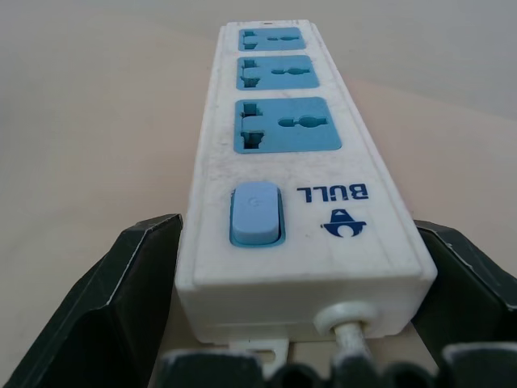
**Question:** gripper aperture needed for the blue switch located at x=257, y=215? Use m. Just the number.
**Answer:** 0.011

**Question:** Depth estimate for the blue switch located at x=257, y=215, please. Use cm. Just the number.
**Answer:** 7.1

